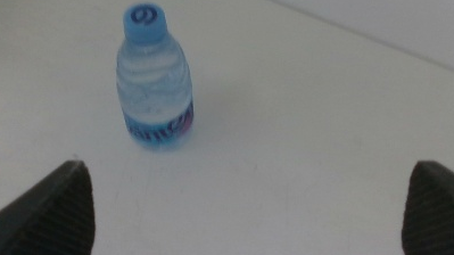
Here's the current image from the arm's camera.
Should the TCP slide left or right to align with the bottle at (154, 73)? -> Easy: left.
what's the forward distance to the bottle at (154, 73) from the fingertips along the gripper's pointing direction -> 27.8 cm.
